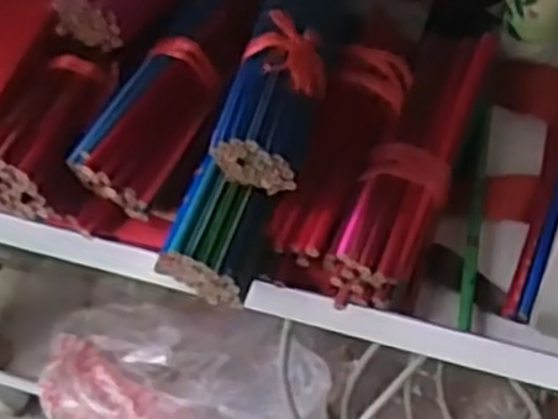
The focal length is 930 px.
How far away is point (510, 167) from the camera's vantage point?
563mm

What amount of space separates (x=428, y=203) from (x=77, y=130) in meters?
0.201

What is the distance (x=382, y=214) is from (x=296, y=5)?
0.140m

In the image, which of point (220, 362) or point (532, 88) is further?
point (220, 362)

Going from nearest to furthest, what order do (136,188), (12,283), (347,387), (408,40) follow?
(136,188) < (408,40) < (347,387) < (12,283)

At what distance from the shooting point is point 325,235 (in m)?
0.502

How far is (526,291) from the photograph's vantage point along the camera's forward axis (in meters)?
0.504

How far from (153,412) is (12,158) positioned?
1.247ft

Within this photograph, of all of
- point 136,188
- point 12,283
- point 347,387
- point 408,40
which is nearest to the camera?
point 136,188

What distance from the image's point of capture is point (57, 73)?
552 millimetres

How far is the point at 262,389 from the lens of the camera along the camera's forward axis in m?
0.830

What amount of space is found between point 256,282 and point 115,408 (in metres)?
0.368

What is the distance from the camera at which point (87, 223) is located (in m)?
0.530

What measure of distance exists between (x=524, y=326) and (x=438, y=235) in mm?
71

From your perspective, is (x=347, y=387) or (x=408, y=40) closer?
(x=408, y=40)

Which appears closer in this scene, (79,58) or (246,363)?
(79,58)

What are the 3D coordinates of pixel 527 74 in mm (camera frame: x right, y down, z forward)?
(158, -86, 588)

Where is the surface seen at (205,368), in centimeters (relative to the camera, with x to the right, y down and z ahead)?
(-6.7, 14.5, 84.2)

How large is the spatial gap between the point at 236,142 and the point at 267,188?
3.3 cm

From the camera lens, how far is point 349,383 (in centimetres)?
83.1

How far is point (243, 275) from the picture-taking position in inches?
19.54

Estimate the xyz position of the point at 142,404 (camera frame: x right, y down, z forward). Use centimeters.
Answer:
(-12.1, 17.3, 82.1)

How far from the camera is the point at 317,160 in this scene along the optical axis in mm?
524
